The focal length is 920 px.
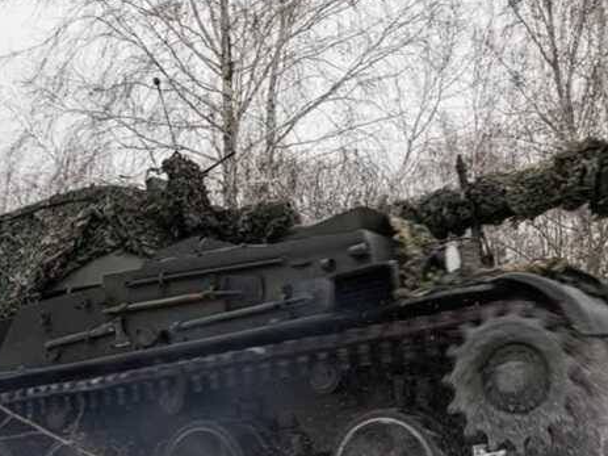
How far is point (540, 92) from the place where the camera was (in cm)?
1509

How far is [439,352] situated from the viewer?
6.31 meters

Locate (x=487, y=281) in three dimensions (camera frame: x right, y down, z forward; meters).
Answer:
(1.22, 0.36, 6.10)

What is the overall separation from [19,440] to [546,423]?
5.63m

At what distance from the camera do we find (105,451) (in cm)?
820

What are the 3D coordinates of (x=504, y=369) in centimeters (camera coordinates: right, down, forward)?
(126, 89, 572)

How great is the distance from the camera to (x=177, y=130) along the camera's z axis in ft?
48.6

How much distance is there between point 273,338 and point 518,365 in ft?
6.58

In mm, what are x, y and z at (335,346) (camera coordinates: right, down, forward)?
(226, 848, 6570)

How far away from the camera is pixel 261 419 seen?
7473mm

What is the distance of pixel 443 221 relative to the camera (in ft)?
25.6

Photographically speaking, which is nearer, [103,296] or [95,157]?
[103,296]

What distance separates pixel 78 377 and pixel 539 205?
14.1 ft

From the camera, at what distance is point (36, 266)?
30.1ft

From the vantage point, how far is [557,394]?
5.49 meters

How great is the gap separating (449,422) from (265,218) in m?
3.06

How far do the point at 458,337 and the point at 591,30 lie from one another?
10.4 metres

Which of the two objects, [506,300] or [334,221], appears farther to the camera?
[334,221]

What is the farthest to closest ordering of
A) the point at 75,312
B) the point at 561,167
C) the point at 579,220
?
the point at 579,220 > the point at 75,312 > the point at 561,167

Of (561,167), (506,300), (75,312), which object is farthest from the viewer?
(75,312)

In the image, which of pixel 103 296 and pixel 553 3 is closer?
pixel 103 296

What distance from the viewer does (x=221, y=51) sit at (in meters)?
14.8

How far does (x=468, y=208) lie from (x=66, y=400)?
3.93 meters
